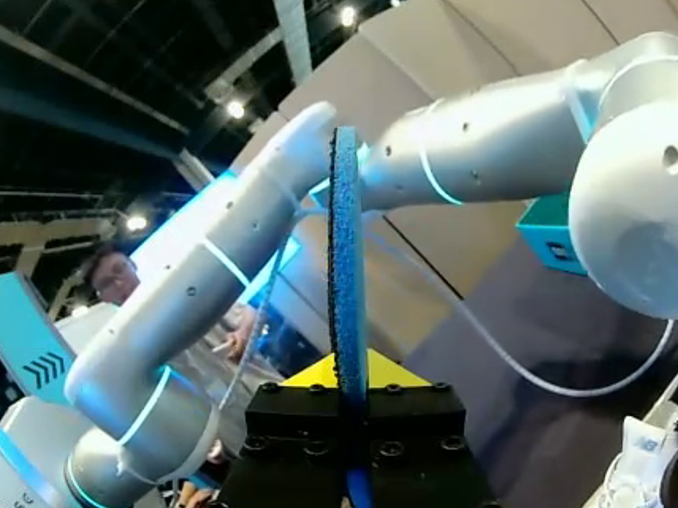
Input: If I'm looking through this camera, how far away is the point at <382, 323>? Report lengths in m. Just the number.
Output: 2.07
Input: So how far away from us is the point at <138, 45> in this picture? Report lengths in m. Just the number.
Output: 3.51
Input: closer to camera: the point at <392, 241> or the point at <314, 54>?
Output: point at <392, 241>
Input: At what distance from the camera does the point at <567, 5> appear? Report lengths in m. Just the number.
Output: 1.36
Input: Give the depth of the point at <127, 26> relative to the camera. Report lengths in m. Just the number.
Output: 3.05
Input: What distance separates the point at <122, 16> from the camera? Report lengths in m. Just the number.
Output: 2.85
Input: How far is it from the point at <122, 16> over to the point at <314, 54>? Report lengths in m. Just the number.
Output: 4.19
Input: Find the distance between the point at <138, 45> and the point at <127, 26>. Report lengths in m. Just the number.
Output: 0.47
